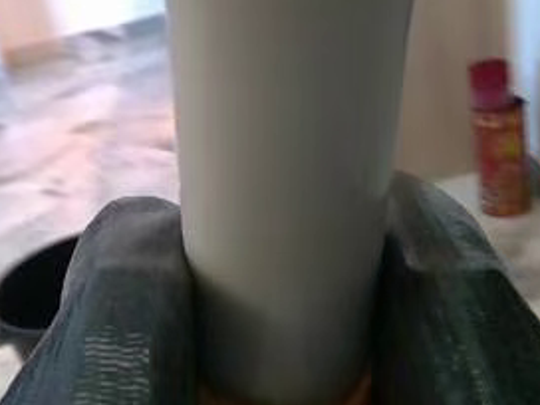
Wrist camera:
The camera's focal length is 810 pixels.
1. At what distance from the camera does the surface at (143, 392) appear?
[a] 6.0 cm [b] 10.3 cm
[a]
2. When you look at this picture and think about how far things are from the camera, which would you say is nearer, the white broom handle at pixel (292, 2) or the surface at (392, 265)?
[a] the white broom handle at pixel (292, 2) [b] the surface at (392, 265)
[a]
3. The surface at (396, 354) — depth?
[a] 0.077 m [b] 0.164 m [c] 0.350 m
[a]
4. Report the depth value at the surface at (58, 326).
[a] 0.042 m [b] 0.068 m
[b]
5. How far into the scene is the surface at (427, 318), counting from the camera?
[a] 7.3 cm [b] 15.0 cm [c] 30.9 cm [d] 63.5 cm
[a]
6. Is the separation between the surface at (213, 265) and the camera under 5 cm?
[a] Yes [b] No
[b]
